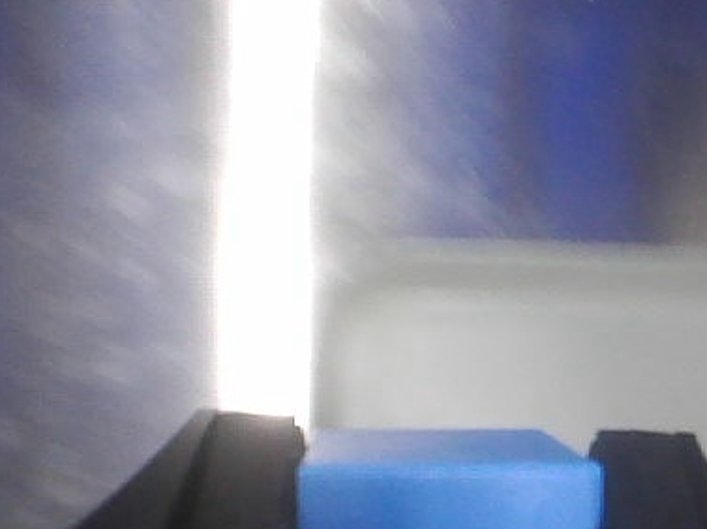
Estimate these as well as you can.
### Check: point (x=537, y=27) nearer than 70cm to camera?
yes

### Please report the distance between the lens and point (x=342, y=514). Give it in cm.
9.7

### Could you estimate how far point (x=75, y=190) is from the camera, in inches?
12.3

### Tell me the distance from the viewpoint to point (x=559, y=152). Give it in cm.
34.1

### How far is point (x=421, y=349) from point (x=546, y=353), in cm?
4.2

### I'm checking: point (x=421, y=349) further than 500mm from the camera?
no

